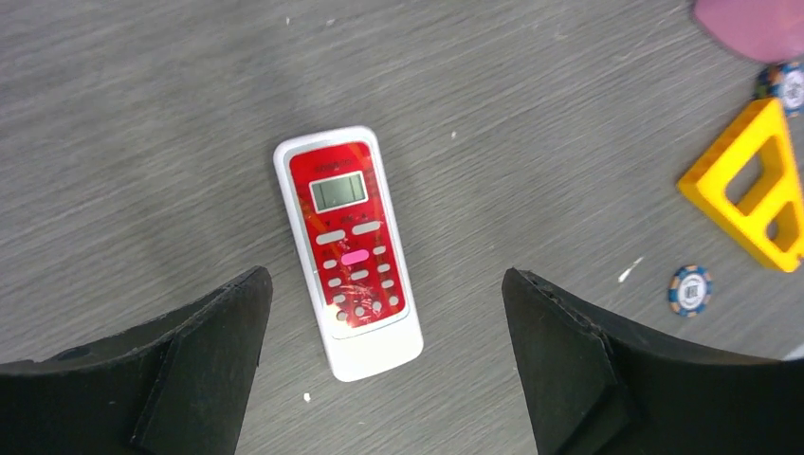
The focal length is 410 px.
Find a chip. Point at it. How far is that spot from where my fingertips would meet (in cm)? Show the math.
Where the fingertips would meet: at (393, 279), depth: about 14.9 cm
Chip: at (690, 284), depth: about 30.8 cm
Ahead = object depth - fingertip depth = 30.8 - 14.9 = 15.9 cm
Right of the fingertips: about 22.2 cm
Down from the fingertips: about 2.4 cm
Straight-line distance = sqrt(ahead^2 + right^2 + down^2) = sqrt(15.9^2 + 22.2^2 + 2.4^2) = 27.4 cm
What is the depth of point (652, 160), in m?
0.289
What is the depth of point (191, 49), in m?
0.199
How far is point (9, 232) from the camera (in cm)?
18.5
